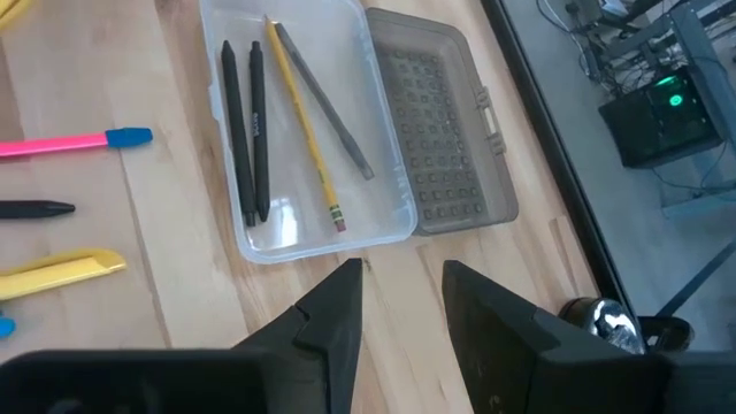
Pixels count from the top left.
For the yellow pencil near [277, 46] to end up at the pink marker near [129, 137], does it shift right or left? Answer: left
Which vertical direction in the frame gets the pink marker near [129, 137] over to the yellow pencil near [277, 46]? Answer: up
